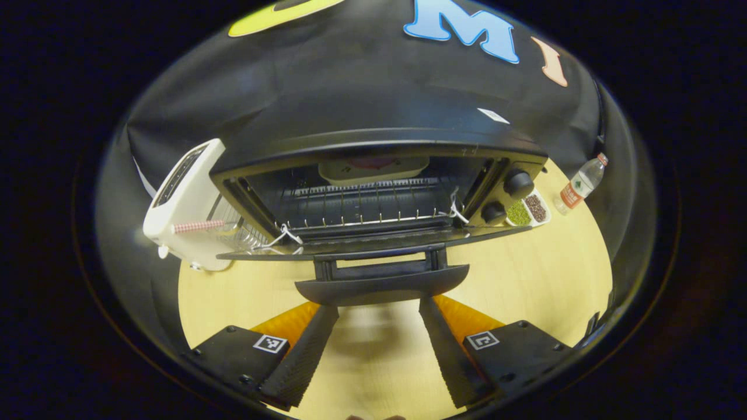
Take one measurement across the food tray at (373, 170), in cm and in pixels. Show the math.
Physical size ≈ 16.0 cm
Edges: (320, 175), (428, 163)
Size in pixels = √((428 - 320)² + (175 - 163)²) = 109 px
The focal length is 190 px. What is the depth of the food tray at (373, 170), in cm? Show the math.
Depth = focal length · physical size / size in pixels = 190 · 16.0 / 109 = 27.9 cm
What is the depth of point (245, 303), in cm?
20.6
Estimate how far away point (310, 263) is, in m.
0.251
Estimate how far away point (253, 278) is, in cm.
23.3
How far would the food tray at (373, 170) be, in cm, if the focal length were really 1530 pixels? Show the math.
Depth = focal length · physical size / size in pixels = 1530 · 16.0 / 109 = 224.6 cm
